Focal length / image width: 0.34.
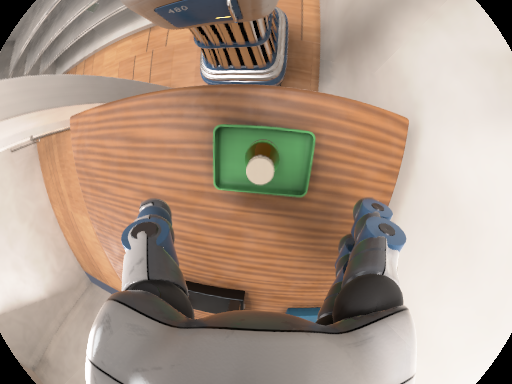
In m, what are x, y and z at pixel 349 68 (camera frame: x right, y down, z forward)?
(0.342, -0.452, 0.469)

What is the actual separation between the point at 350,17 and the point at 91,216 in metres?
1.08

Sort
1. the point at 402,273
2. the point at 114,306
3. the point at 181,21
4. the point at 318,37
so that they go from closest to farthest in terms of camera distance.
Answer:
the point at 114,306, the point at 402,273, the point at 181,21, the point at 318,37

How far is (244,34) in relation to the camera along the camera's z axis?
0.45 meters

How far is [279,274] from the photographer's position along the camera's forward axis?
0.33 meters

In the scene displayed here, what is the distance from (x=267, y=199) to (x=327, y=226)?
11.3cm

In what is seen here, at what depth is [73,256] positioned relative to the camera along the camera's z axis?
2.05 metres

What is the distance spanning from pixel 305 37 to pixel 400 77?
2.844 ft

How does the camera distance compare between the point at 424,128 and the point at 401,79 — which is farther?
the point at 401,79

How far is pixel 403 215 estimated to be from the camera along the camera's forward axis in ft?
0.85

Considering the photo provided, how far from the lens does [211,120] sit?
0.22m

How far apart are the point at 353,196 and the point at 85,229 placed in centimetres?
296.7

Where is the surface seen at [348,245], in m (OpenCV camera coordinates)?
(0.061, 0.035, 0.101)

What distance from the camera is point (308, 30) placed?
72.6 centimetres

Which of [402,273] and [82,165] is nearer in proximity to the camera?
[402,273]

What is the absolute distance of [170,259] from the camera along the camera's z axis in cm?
6.5

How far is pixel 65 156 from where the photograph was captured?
46.86 inches

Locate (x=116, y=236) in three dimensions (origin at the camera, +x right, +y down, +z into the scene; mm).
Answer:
(-353, 113, 338)

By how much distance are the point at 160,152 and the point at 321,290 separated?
0.43m

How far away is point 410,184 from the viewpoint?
244 millimetres

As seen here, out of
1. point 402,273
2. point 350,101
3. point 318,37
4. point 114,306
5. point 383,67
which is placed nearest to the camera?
point 114,306

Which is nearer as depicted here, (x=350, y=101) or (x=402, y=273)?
(x=350, y=101)

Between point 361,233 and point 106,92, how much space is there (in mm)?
816
